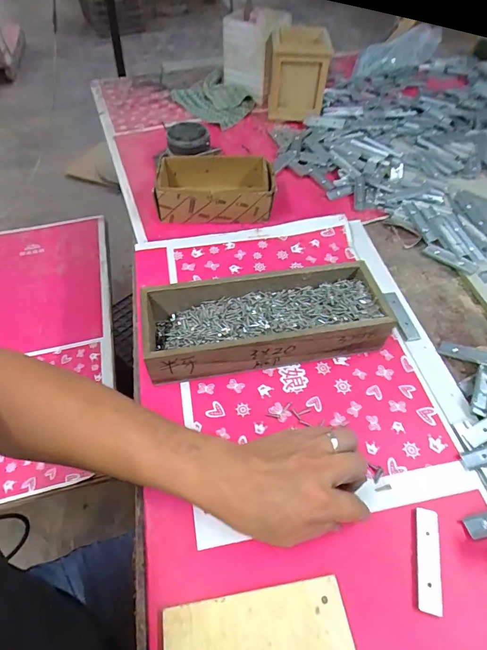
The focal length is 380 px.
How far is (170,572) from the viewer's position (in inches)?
12.79

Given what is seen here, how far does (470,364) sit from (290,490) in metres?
0.306

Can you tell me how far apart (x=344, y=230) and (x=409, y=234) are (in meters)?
0.112

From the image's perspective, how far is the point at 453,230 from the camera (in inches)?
22.75

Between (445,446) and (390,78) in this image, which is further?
(390,78)

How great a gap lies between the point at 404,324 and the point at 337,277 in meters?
0.110

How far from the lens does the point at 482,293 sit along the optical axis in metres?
0.532

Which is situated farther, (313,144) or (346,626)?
(313,144)

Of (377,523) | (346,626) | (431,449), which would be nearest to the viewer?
(346,626)

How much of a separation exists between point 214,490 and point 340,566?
5.61 inches

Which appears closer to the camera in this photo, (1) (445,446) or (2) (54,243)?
(1) (445,446)

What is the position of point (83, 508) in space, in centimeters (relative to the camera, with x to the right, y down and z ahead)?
(-43.1, 49.2, 101.0)

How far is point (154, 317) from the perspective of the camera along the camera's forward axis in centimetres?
48.2

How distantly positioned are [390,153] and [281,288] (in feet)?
1.419

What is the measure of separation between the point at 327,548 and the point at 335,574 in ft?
0.065

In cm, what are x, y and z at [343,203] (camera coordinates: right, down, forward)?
(17.6, -21.3, 65.9)

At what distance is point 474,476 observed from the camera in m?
0.379

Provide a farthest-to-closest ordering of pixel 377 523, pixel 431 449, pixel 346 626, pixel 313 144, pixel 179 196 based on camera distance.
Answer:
1. pixel 313 144
2. pixel 179 196
3. pixel 431 449
4. pixel 377 523
5. pixel 346 626

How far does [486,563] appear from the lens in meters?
0.332

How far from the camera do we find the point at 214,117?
0.814 meters

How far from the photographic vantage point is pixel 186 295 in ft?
1.498

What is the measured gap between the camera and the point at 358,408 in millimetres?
423

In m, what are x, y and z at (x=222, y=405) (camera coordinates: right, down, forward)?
(-0.023, 0.090, 0.423)
